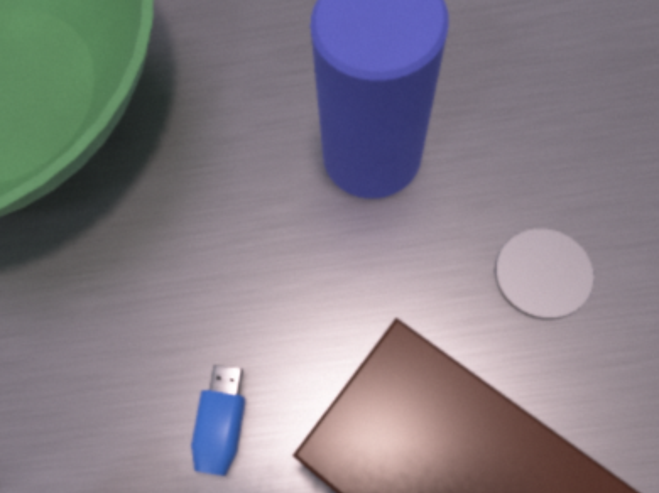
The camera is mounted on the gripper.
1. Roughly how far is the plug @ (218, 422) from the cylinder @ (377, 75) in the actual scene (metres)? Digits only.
0.094
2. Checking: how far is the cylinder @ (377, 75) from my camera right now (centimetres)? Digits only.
14.2
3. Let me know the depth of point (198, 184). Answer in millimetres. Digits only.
207
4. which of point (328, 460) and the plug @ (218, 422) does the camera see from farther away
plug @ (218, 422)
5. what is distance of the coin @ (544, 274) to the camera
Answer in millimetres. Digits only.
193
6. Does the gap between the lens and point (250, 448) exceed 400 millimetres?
No
